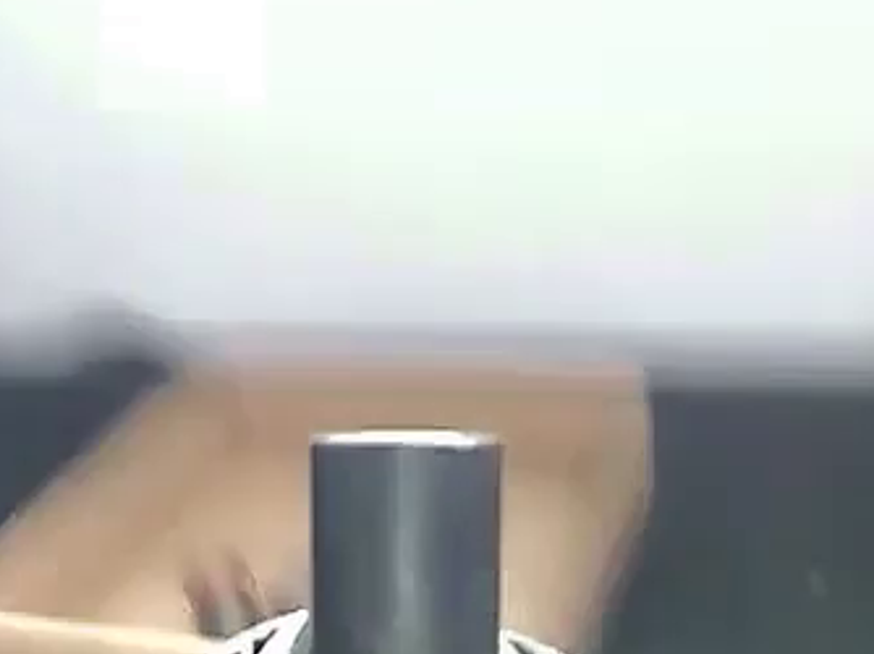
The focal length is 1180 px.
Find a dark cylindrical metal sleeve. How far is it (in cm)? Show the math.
Pixel: (404, 550)
Endpoints: (313, 629), (499, 628)
Span in pixels = √((499 - 313)² + (629 - 628)²) = 186 px
Actual span ≈ 1.8 cm
Depth = focal length × actual span / span in pixels = 1180 × 1.8 / 186 = 11.4 cm
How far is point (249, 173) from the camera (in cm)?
51.7
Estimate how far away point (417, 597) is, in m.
0.11
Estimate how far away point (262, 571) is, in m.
0.38
